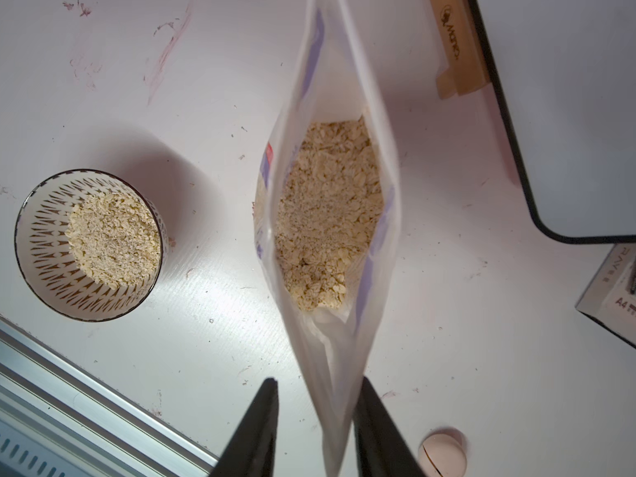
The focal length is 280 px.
Tell me the distance between the camera and the bowl seen at [45, 258].
Answer: The bowl seen at [45, 258] sits about 22.8 centimetres away.
Tell me the distance between the camera and point [414, 45].
Answer: Point [414, 45] sits about 26.4 centimetres away.
Tell me the distance between the camera and point [8, 289].
Answer: Point [8, 289] sits about 27.5 centimetres away.
Tell me the distance between the camera and point [228, 279].
Answer: Point [228, 279] sits about 28.3 centimetres away.
